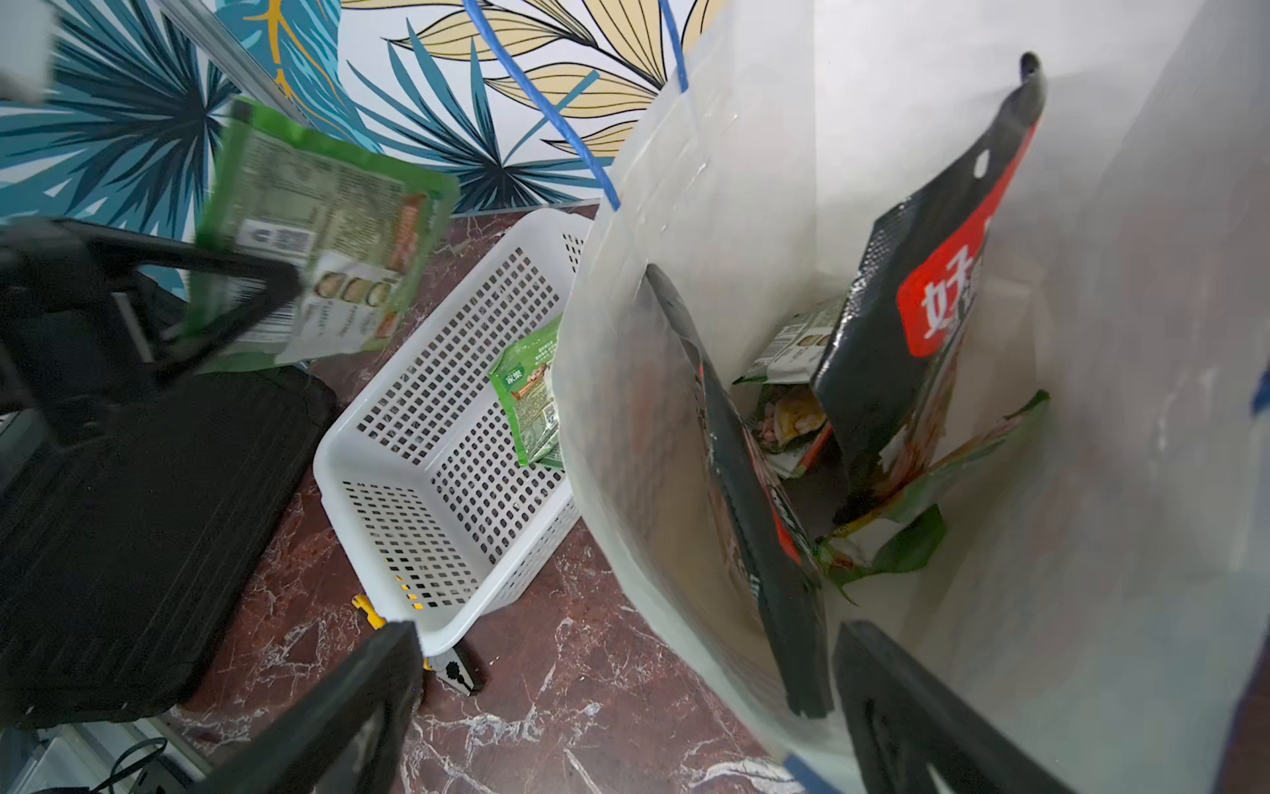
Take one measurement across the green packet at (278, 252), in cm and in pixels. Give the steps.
True span ≈ 12.6 cm
Edge pixels: (199, 223), (412, 303)
Span in pixels = √((412 − 199)² + (303 − 223)²) = 228 px
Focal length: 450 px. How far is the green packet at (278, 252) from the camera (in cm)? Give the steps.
Depth = focal length × true span / span in pixels = 450 × 12.6 / 228 = 24.9 cm
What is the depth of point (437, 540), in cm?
43.5
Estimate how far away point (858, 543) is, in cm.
26.7
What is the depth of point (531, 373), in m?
0.505
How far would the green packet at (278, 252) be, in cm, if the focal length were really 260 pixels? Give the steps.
Depth = focal length × true span / span in pixels = 260 × 12.6 / 228 = 14.4 cm
